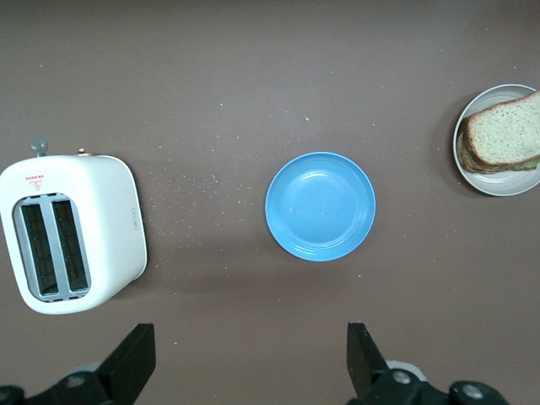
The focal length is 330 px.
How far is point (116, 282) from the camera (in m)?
0.481
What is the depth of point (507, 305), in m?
0.641
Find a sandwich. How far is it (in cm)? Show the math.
Pixel: (499, 137)
Opposite edges: (498, 104), (498, 171)
Span in the image = 171 - 104 = 67 px
Actual span ≈ 11.5 cm
Distance = focal length · actual span / span in the image = 330 · 11.5 / 67 = 56.6 cm
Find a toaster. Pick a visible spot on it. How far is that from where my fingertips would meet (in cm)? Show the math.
Where the fingertips would meet: pixel (252, 329), depth ≈ 16.4 cm
Toaster: pixel (70, 208), depth ≈ 45.4 cm
Forward = object depth - fingertip depth = 45.4 - 16.4 = 29.0 cm
Right of the fingertips ≈ -27.3 cm
Down from the fingertips ≈ -5.8 cm
Total distance = √(forward² + right² + down²) = √(29.0² + (-27.3)² + (-5.8)²) = 40.2 cm
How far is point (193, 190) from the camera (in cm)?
60.0
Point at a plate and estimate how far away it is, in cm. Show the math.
Pixel: (319, 207)
Opposite edges: (265, 206), (375, 206)
Span in the image = 375 - 265 = 110 px
Actual span ≈ 19.8 cm
Distance = focal length · actual span / span in the image = 330 · 19.8 / 110 = 59.4 cm
